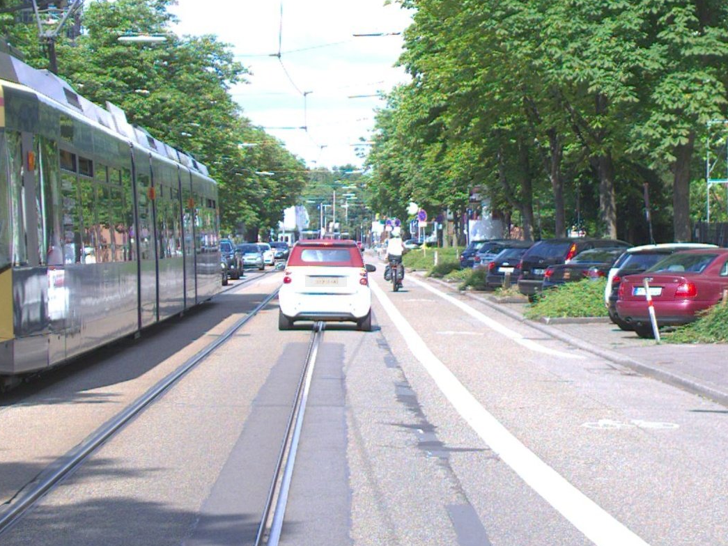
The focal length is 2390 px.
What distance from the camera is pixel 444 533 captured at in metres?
12.4

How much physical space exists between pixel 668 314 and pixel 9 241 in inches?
529

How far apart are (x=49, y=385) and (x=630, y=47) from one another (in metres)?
21.5

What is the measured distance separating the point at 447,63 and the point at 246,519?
62.0 m

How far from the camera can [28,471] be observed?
1572cm

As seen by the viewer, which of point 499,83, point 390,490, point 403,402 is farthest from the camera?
point 499,83

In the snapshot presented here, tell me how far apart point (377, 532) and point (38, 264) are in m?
10.5

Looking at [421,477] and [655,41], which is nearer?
[421,477]

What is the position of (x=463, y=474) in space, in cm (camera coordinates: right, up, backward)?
(65, -132, -1572)

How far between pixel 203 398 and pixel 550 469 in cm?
753

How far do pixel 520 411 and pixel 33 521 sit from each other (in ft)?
29.0

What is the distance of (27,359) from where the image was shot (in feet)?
71.1

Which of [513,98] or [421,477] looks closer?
[421,477]

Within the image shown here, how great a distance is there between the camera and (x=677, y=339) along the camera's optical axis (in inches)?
1337

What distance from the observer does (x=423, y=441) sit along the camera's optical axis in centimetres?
1821

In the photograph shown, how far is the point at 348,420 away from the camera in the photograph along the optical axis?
20056 mm

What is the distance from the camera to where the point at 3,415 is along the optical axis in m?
21.1

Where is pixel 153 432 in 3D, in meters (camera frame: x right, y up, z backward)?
(-1.69, -1.27, -19.14)

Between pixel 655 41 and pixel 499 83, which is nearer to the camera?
pixel 655 41

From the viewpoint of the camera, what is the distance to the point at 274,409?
70.4 feet

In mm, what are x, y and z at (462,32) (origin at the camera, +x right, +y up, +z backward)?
(3088, 7454, -74487)

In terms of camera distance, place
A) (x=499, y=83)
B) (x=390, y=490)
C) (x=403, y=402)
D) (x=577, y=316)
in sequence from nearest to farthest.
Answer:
(x=390, y=490) → (x=403, y=402) → (x=577, y=316) → (x=499, y=83)

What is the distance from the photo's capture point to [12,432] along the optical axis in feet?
62.5
